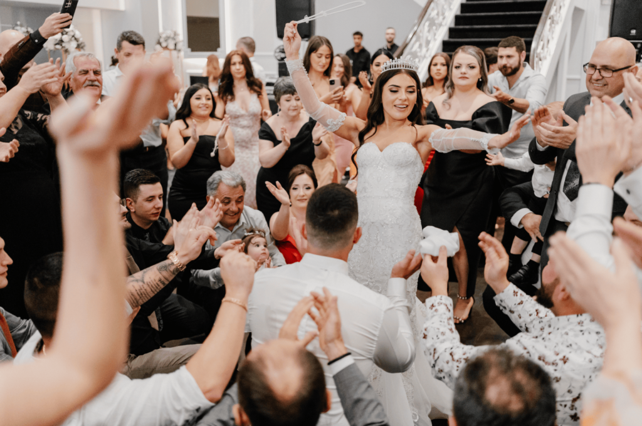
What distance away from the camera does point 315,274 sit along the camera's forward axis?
1443 mm

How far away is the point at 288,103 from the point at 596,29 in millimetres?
6288

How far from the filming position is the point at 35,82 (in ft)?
7.03

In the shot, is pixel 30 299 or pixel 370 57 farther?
pixel 370 57

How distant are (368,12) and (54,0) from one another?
6.00m

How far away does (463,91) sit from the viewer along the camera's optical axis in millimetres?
3225

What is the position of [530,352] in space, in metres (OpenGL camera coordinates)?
(0.52, -0.34, -1.25)

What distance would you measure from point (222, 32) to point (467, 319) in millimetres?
8547

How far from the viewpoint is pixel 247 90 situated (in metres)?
4.04

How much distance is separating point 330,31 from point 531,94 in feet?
24.9

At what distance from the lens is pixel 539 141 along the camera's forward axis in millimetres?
2131

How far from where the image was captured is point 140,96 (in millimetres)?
389

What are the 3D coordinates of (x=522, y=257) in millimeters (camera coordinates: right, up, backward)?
(1311, -287, -3291)

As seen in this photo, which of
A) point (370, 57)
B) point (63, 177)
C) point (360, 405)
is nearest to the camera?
point (63, 177)

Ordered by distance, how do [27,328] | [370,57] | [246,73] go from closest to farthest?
[27,328], [246,73], [370,57]

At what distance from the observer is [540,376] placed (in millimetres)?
929

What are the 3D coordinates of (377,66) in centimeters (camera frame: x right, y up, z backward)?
(56, 145, -498)

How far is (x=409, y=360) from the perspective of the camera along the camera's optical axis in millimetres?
1448

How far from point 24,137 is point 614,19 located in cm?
817

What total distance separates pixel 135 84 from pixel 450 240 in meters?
1.23

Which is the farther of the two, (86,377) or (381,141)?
(381,141)

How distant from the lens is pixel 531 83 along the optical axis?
4012 mm

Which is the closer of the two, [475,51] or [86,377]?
[86,377]
